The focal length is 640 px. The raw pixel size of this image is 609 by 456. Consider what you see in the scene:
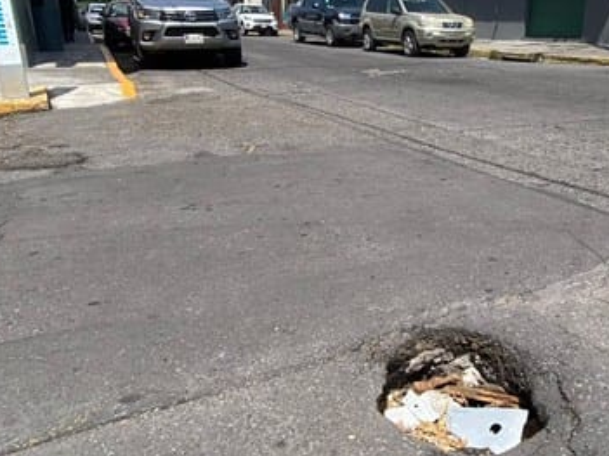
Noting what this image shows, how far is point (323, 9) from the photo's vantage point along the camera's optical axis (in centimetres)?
2403

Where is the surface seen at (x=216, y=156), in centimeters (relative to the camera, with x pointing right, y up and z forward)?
(-84, 73, 668)

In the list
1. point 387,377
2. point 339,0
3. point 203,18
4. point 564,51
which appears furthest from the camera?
point 339,0

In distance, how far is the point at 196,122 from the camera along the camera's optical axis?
28.3 feet

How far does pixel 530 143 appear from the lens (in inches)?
266

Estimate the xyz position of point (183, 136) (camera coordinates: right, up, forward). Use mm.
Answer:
(-1355, 1093, 7780)

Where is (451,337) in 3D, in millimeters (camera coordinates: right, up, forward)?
(696, -507, 2922)

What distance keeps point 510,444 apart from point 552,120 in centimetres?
664

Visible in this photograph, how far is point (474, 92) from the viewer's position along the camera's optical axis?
10723mm

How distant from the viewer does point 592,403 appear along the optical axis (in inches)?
93.2

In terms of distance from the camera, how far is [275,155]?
21.9 feet

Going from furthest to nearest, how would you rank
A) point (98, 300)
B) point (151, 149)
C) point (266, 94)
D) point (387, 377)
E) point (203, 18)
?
1. point (203, 18)
2. point (266, 94)
3. point (151, 149)
4. point (98, 300)
5. point (387, 377)

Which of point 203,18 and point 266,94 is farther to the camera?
point 203,18

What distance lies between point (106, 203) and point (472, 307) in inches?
126

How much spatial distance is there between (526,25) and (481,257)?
2230cm

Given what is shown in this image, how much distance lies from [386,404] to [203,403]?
2.31ft

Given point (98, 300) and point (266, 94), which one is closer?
point (98, 300)

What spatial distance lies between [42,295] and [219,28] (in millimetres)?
11284

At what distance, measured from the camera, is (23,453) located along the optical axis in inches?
96.4

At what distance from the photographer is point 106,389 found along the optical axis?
277 cm

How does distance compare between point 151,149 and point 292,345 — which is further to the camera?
point 151,149

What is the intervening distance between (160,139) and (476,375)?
5698 mm

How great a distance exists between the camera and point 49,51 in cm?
1932
